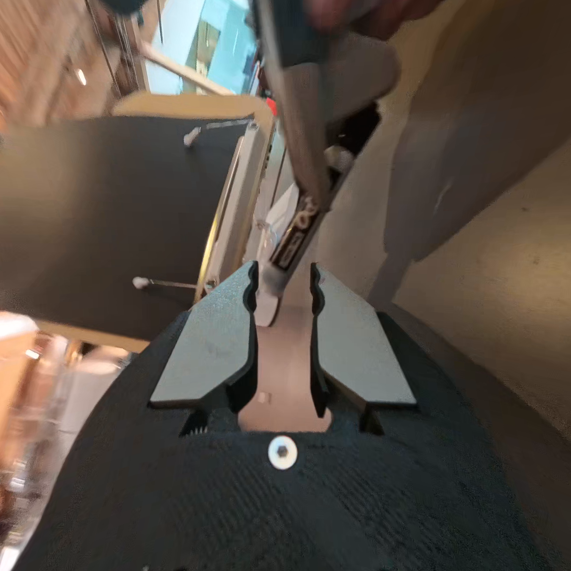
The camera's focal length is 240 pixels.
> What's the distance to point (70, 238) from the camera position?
29.1 cm.
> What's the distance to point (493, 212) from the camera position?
10.3 cm.
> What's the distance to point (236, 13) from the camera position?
499.1 cm.
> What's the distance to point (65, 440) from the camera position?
472.5 cm.
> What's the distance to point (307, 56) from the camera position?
10.1 cm.
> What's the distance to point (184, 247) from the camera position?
26.2 cm.
